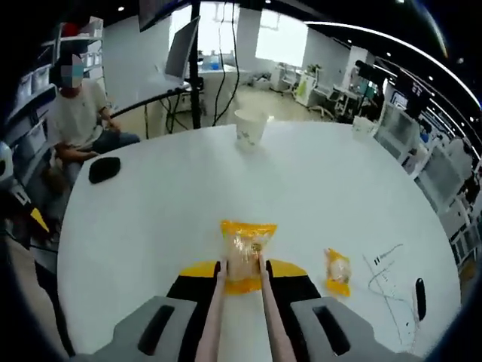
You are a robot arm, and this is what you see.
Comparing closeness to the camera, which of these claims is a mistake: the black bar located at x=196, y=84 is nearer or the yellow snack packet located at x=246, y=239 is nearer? the black bar is nearer
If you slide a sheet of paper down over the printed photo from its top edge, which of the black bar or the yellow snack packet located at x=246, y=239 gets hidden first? the black bar
